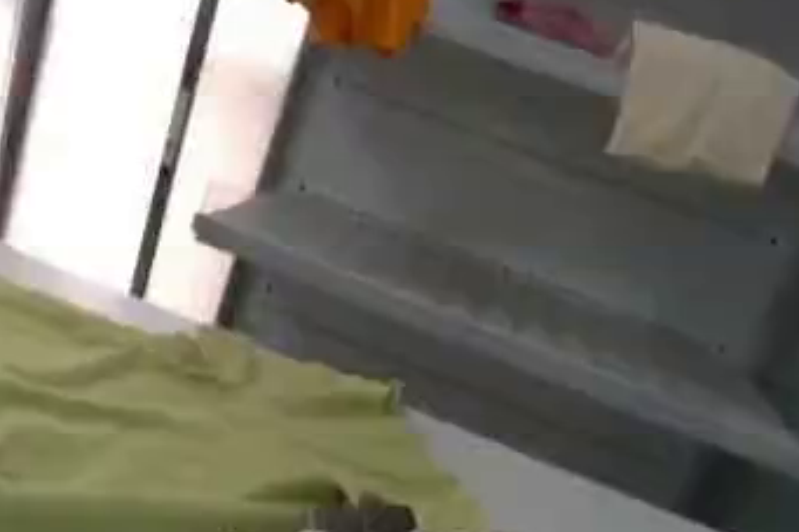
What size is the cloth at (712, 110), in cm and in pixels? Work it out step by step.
Actual span: about 19.0 cm
Opposite edges: (627, 88), (786, 130)
Span in the image = sqrt((786 - 627)^2 + (130 - 88)^2) = 164 px
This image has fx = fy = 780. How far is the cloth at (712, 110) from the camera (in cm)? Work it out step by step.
Depth = focal length * actual span / span in the image = 780 * 19.0 / 164 = 90.4 cm
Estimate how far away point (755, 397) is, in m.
1.18
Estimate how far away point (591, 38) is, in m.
1.01
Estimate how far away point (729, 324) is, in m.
1.32
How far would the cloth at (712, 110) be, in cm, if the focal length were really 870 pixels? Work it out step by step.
Depth = focal length * actual span / span in the image = 870 * 19.0 / 164 = 100.8 cm
